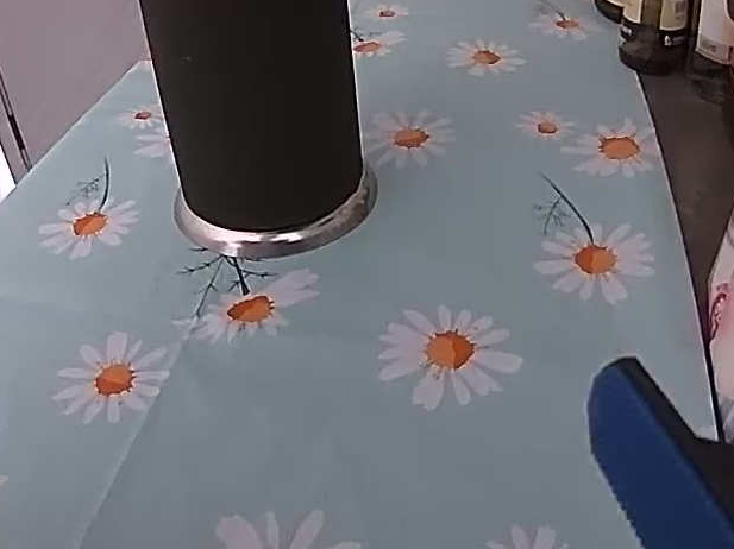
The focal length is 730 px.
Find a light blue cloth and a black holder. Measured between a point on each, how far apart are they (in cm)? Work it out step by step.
Light blue cloth: at (290, 530), depth ≈ 25.0 cm
Black holder: at (250, 42), depth ≈ 33.5 cm
Difference across the image ≈ 19.4 cm
Depth difference = 33.5 − 25.0 = 8.5 cm
Total distance = √(difference across the image² + depth difference²) = √(19.4² + 8.5²) = 21.2 cm
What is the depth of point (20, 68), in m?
1.731
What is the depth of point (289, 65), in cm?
34.6
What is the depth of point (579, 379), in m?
0.288
